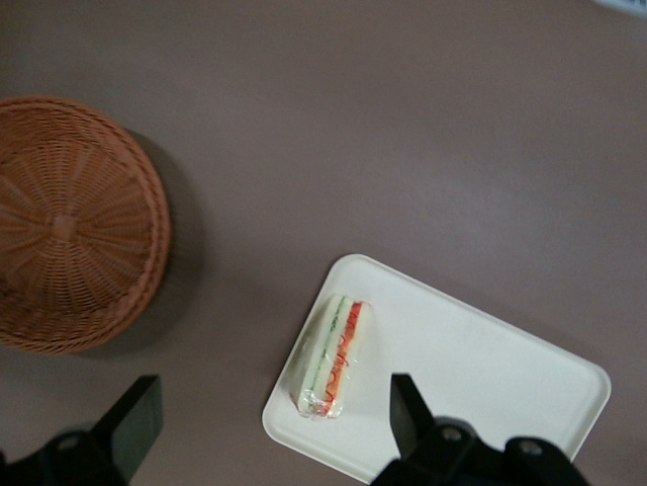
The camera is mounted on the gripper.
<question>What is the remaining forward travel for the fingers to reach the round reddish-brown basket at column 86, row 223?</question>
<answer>327 millimeters</answer>
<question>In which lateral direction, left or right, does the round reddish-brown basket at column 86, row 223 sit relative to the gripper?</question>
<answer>left</answer>
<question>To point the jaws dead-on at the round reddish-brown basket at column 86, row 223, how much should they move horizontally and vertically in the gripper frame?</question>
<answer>left by 281 millimeters, up by 30 millimeters</answer>
